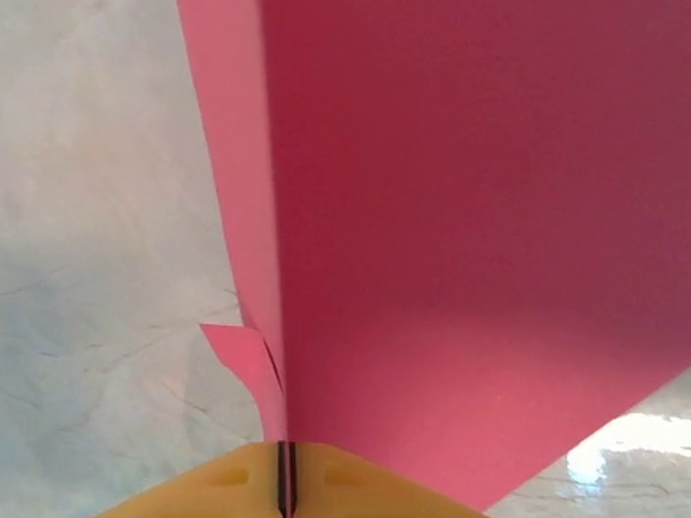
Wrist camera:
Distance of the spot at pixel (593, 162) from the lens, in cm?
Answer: 10.3 cm
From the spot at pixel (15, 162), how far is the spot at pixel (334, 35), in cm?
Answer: 11.8 cm
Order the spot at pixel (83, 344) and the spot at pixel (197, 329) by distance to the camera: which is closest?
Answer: the spot at pixel (197, 329)
